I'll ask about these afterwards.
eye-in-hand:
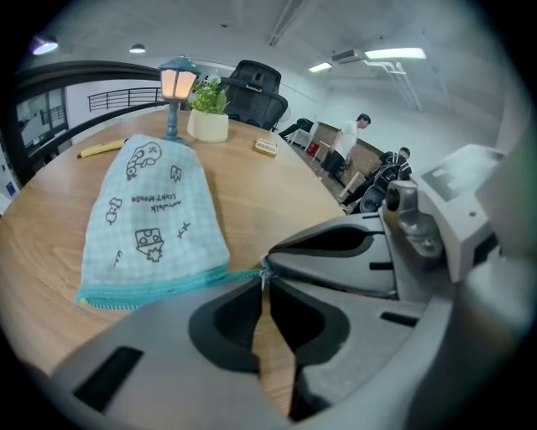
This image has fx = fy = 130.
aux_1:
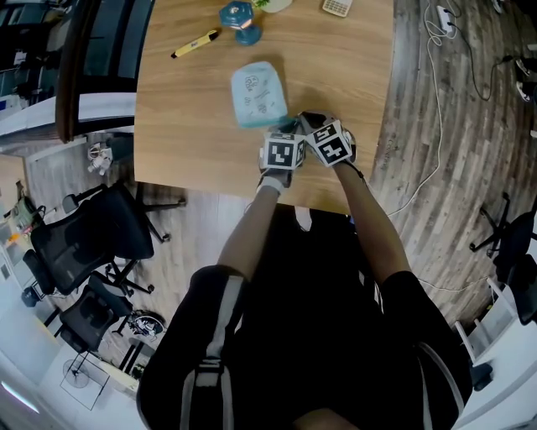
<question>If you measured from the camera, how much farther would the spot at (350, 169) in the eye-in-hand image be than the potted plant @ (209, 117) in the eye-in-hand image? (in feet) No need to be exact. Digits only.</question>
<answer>10</answer>
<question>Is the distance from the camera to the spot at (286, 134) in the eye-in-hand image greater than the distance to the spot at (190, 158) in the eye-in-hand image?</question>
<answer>Yes.</answer>
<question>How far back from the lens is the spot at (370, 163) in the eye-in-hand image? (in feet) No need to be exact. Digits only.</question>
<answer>9</answer>
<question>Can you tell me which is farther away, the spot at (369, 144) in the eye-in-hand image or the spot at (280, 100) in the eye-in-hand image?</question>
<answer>spot at (369, 144) in the eye-in-hand image</answer>
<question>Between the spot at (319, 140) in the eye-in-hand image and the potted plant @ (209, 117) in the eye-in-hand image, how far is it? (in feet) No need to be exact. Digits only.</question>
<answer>18</answer>
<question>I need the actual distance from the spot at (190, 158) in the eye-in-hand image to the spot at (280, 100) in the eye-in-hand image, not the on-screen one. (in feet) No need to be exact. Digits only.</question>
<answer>3</answer>
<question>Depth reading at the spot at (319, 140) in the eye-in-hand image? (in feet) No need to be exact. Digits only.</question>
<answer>14</answer>
